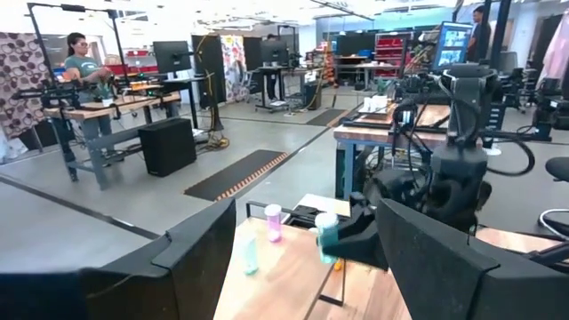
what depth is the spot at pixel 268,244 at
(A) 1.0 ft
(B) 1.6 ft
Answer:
(B)
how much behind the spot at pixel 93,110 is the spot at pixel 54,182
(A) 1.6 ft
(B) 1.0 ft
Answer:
(A)
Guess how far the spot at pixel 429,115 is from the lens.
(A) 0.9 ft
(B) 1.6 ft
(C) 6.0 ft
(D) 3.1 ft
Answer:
(C)
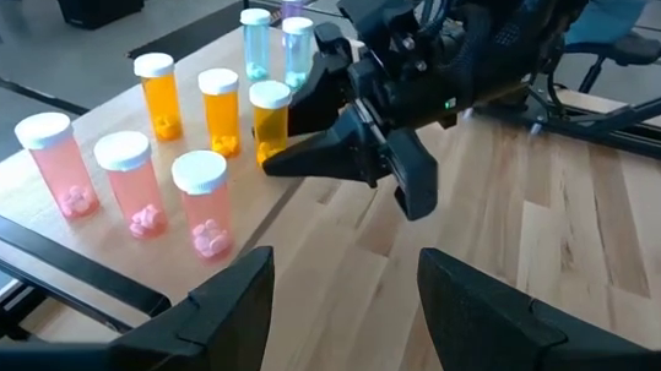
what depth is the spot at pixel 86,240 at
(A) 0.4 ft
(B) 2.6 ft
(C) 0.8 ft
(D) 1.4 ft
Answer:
(C)
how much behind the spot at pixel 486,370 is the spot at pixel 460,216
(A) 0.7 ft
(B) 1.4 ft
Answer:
(B)
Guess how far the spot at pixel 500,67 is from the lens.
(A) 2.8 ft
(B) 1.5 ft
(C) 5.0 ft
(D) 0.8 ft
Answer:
(D)
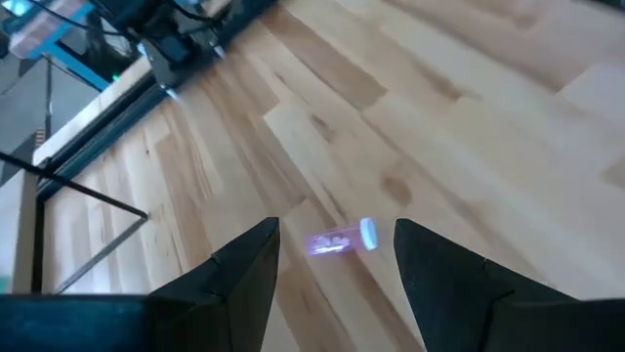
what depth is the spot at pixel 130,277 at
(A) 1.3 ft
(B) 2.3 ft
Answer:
(A)
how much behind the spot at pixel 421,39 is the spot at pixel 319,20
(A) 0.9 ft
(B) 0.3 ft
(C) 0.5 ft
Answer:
(B)
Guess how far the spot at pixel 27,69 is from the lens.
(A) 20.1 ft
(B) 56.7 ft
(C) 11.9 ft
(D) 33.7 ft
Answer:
(C)
